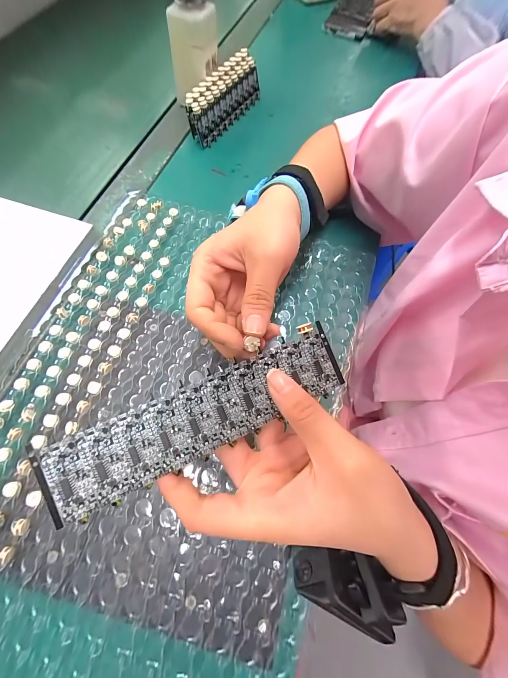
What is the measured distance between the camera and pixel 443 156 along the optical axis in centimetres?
20.3

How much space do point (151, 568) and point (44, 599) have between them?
70 mm

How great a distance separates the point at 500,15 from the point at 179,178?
0.589 meters

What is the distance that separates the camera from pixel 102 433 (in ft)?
0.427

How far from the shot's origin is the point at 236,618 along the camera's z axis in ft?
0.622

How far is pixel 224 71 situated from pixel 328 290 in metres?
0.363

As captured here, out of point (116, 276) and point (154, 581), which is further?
point (116, 276)

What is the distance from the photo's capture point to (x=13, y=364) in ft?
0.764

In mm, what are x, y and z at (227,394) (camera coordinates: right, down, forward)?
(-15, 30, 148)

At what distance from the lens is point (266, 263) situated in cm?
16.5

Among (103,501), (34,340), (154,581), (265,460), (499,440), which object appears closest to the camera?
(103,501)

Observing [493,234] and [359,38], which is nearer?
[493,234]

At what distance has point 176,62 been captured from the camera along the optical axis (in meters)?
0.335

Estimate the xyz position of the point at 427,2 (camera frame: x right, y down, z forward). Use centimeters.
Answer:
(31.4, -61.3, 48.0)

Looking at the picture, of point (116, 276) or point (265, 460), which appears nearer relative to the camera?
point (265, 460)

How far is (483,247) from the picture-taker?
0.559 feet

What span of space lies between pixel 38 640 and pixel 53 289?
266 mm

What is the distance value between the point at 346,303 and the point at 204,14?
1.293 feet

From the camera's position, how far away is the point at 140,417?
0.445ft

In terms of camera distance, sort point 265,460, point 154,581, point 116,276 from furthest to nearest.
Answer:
1. point 116,276
2. point 154,581
3. point 265,460

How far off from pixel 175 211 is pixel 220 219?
54 mm

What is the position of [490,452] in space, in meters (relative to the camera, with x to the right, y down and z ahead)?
(0.148, 0.071, 0.177)

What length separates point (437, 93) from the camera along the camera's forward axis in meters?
0.206
